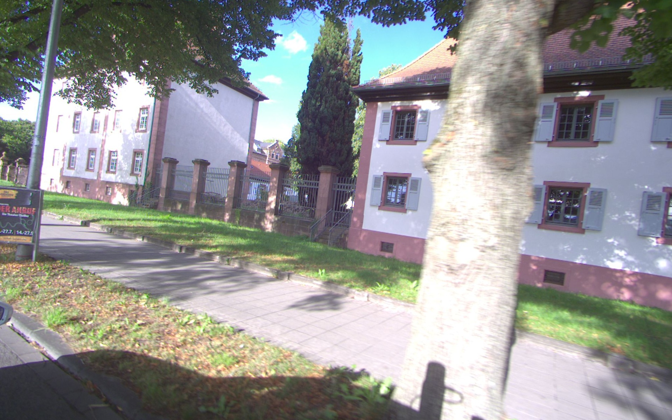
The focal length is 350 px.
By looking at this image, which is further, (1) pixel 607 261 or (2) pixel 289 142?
(2) pixel 289 142

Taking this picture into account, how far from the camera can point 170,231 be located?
11502 millimetres

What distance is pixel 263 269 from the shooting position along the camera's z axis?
24.2ft

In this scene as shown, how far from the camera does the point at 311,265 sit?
8269 mm

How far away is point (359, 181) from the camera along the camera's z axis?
16417 mm

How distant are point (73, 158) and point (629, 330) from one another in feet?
135

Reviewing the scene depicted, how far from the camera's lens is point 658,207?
10.8m

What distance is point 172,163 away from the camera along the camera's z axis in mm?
24616

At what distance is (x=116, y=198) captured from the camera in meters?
28.0

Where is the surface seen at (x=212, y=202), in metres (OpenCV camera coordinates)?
(-9.04, -1.22, 25.06)

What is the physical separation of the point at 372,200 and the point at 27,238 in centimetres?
1235

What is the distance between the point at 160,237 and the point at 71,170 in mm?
30774

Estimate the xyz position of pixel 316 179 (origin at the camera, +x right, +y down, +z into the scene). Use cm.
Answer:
(-110, -203, 1845)

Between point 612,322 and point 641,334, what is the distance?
0.99m

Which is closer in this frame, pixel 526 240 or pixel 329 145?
pixel 526 240

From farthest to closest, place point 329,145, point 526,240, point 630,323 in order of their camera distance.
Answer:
1. point 329,145
2. point 630,323
3. point 526,240

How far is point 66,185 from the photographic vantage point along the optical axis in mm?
32824

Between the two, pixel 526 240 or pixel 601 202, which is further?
pixel 601 202

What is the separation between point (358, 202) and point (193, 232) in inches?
300

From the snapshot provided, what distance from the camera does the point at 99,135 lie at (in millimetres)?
30160

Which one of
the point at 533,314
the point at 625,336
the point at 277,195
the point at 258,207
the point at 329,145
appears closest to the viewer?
the point at 625,336

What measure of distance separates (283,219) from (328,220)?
278 centimetres

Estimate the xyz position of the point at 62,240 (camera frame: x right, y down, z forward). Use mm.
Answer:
(-6527, 482, 8201)
